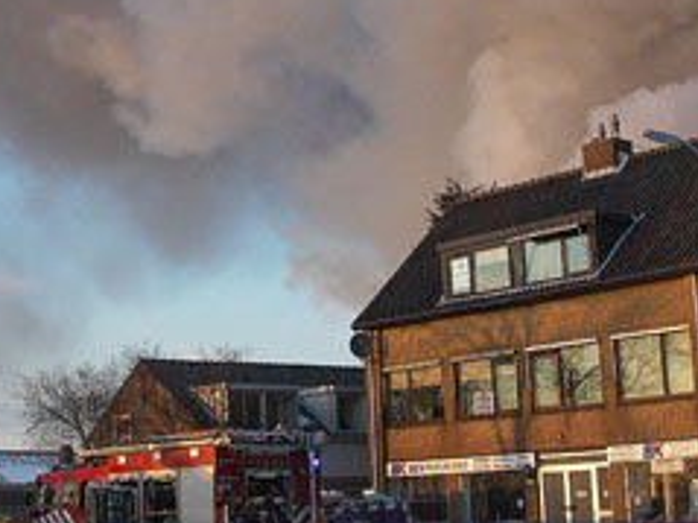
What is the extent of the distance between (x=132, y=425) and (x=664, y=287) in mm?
30940

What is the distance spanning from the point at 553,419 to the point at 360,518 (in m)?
5.70

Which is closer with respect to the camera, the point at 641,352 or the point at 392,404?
the point at 641,352

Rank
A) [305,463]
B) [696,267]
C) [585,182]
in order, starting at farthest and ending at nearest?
1. [585,182]
2. [696,267]
3. [305,463]

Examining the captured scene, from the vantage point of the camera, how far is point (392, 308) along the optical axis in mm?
40783

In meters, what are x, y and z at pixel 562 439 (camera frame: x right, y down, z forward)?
(5.07, 4.23, 35.55)

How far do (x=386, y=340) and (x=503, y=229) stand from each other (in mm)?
4968

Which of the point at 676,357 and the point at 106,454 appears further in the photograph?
the point at 676,357

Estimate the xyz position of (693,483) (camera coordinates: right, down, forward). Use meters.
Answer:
(7.47, 4.79, 32.63)

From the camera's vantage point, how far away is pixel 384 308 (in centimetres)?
4098

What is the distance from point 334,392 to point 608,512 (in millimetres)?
21917

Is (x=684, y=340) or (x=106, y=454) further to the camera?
(x=684, y=340)

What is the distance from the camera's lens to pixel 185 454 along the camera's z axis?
2228cm

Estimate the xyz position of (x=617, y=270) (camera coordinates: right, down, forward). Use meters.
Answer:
(6.35, 0.17, 34.89)

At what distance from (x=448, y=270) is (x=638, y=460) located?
8.03 m

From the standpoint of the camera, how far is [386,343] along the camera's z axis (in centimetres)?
4077

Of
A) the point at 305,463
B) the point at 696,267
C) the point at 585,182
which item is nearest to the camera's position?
the point at 305,463

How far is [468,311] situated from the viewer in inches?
1509

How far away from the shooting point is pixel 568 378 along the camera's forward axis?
35.8m

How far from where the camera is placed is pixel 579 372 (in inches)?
1401

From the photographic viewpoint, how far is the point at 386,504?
34845 mm

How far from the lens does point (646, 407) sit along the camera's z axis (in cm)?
3364

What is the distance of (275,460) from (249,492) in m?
0.75
